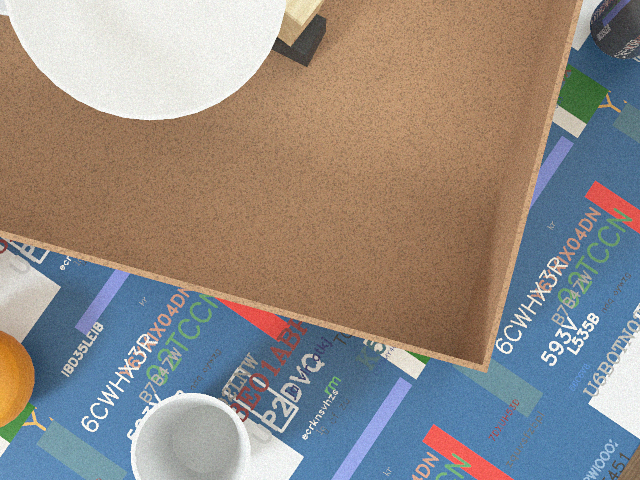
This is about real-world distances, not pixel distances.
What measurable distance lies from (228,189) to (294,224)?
5.9cm

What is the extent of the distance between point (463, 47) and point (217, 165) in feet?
0.72

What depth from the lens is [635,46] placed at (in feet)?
2.26

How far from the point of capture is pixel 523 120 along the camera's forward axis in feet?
2.26

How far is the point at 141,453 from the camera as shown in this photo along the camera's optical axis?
2.046 ft

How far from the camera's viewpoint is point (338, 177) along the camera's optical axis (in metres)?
0.71

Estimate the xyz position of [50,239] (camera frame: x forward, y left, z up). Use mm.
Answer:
(708, 212, 0)

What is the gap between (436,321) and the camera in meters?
0.70

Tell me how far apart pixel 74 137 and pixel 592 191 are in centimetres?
41.4

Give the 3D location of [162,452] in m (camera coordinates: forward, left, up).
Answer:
(0.666, 0.116, -0.157)

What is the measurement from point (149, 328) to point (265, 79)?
218 mm

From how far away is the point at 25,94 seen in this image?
0.72m

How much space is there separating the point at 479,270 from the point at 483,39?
0.612 feet

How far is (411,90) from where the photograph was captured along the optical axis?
720 mm

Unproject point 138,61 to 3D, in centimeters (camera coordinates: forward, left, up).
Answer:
(65.1, 13.1, 12.9)

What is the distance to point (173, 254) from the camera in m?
0.71

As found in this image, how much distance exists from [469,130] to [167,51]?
24.3 centimetres

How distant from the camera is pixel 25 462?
69.4 cm
